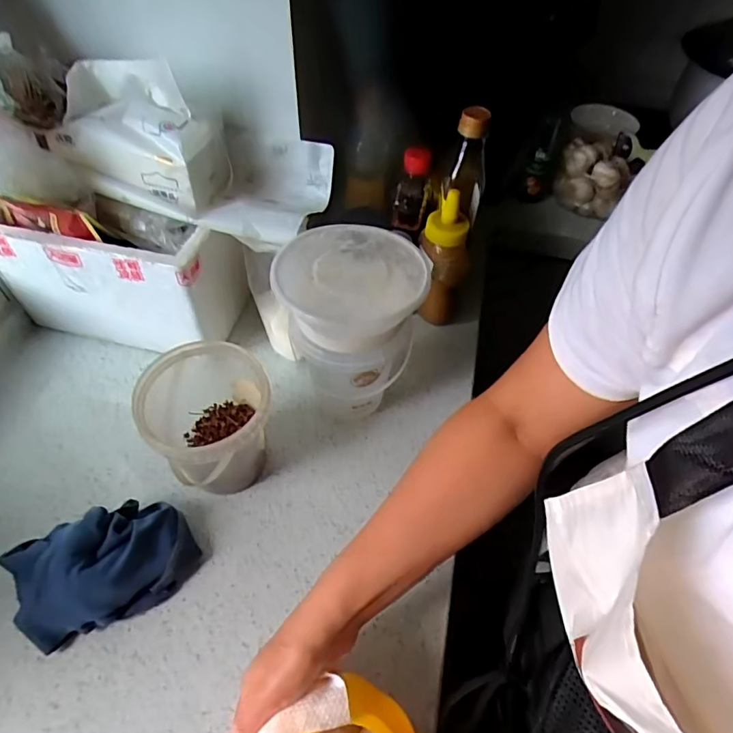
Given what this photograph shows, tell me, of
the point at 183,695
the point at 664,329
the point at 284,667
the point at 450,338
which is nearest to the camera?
the point at 664,329

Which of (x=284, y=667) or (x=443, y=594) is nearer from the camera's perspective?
(x=284, y=667)

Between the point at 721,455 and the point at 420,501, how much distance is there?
8.60 inches

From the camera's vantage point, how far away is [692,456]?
186 millimetres

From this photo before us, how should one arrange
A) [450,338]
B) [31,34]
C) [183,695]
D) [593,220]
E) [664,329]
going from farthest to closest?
[593,220], [450,338], [31,34], [183,695], [664,329]

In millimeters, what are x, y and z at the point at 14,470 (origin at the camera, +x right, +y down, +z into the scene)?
(-380, 112, 540)

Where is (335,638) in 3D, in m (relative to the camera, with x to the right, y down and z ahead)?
(-0.022, 0.194, 0.358)

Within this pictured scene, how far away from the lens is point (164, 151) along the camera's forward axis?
19.22 inches

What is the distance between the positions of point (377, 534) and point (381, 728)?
0.13 meters

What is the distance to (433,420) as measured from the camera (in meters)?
0.60

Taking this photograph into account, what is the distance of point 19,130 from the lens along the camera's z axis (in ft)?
1.53

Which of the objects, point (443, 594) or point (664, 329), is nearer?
point (664, 329)

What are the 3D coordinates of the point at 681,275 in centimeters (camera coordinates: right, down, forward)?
(12.1, -3.5, 19.2)

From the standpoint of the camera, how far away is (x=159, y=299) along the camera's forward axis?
0.56 meters

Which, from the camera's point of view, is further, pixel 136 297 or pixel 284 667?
pixel 136 297

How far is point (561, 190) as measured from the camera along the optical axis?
34.96 inches

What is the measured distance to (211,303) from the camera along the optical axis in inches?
26.14

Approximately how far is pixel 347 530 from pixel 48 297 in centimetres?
45.0

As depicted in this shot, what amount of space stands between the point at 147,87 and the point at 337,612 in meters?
0.49

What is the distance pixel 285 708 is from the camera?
0.35 metres

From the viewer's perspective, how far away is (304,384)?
2.042ft

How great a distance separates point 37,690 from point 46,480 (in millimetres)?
199

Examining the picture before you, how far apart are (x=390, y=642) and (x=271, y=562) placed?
0.14m
